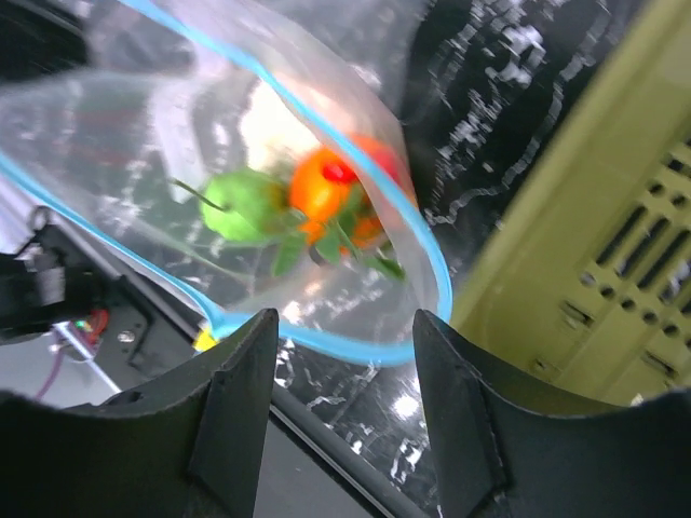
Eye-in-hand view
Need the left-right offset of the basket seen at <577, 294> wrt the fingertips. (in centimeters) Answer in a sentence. Relative to the jaws, the side-to-side position of the basket seen at <577, 294> is 17.2cm to the right.
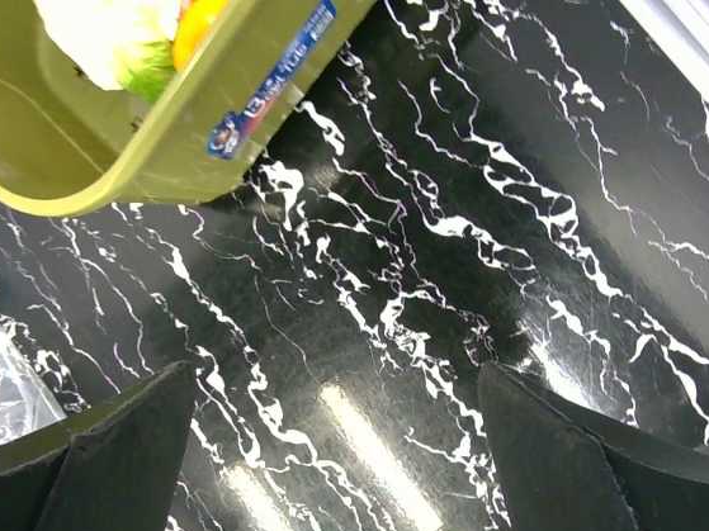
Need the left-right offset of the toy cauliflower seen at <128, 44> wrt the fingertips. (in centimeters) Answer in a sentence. Relative to the jaws, the side-to-side position of the toy cauliflower seen at <128, 44> is 14.6cm to the left.
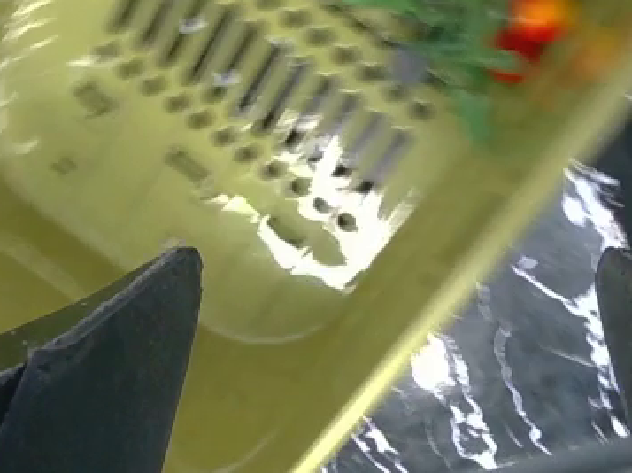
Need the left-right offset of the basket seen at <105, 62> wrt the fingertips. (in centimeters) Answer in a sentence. Relative to the jaws, the side-to-side position of the basket seen at <105, 62> is 16.2cm to the left.
